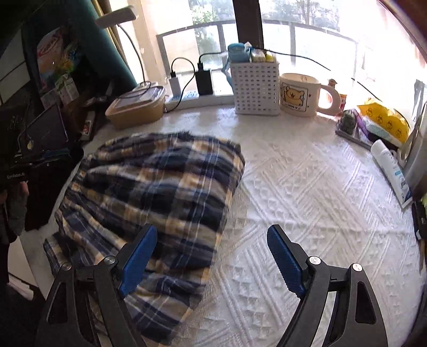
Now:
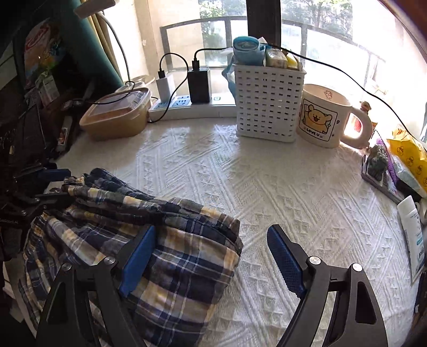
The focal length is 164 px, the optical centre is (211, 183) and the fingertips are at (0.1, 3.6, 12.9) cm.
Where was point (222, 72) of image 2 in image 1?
[221, 70]
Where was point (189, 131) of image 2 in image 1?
[199, 114]
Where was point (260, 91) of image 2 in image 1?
[249, 80]
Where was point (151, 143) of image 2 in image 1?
[170, 125]
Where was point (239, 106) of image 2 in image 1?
[235, 92]
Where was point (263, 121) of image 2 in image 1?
[254, 101]
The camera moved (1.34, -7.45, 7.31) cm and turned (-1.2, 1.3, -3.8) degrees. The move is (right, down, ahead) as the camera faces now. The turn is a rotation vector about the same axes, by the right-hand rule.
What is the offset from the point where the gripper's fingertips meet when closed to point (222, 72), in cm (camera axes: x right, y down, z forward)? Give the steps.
Same point in image 1: (221, 70)
Lens distortion: too large to triangulate
Depth ~ 20.9 cm
Right of the camera ~ 1.6 cm
Down from the camera ~ -16.9 cm
From the fingertips = (right, down, depth) - fingertips = (1.6, -16.9, 20.9) - (0.1, 3.6, 12.9) = (1.5, -20.5, 8.0) cm
Would closing now pinch that exact spot? no
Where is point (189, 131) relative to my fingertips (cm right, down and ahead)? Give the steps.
Same point in image 1: (199, 114)
Lens distortion: too large to triangulate
Depth ~ 27.4 cm
Right of the camera ~ -3.9 cm
Down from the camera ~ -9.0 cm
From the fingertips = (right, down, depth) - fingertips = (-3.9, -9.0, 27.4) - (0.1, 3.6, 12.9) = (-4.0, -12.6, 14.5) cm
Would closing now pinch that exact spot? no
